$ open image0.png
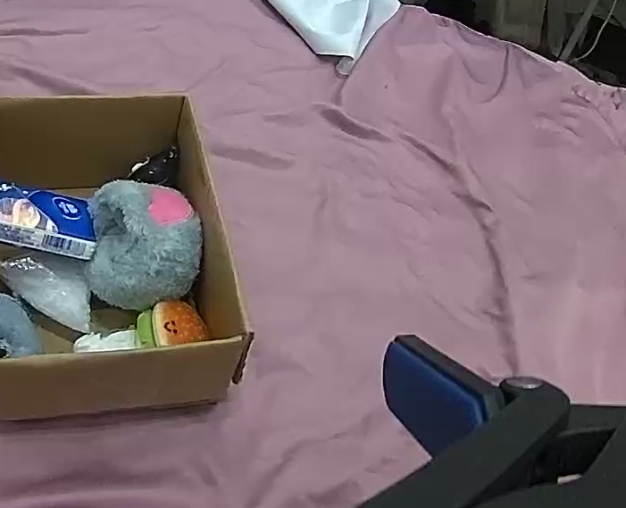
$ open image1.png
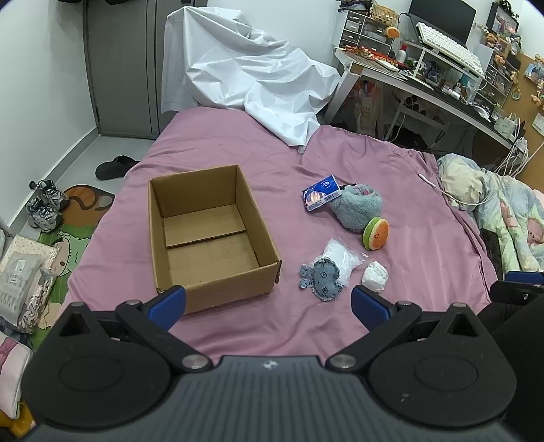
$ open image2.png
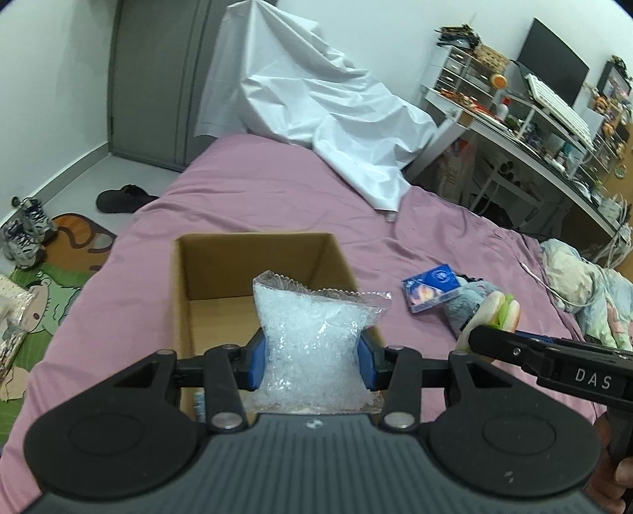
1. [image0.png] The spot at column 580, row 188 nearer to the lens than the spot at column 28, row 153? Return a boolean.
false
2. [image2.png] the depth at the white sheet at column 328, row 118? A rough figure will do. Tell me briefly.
Around 684mm.
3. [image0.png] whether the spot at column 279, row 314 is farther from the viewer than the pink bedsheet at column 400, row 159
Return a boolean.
false
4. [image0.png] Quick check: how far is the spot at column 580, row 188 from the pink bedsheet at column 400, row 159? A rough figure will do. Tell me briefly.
About 225mm, straight-line.
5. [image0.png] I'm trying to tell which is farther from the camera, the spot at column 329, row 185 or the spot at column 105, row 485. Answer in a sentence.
The spot at column 329, row 185 is deeper.
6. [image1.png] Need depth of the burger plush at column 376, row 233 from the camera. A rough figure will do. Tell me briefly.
Somewhere near 419mm.
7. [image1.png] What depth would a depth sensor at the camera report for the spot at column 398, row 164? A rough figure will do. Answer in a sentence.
The depth is 682mm.
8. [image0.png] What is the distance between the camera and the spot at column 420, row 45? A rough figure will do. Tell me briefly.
Roughly 747mm.
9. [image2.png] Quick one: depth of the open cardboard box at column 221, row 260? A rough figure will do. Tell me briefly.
278mm, roughly.
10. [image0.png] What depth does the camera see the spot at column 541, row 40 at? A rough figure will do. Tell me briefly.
Estimated at 1147mm.
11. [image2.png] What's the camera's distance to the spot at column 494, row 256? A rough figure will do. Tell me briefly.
Roughly 564mm.
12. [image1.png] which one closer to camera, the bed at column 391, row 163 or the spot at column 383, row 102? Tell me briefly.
Going with the bed at column 391, row 163.
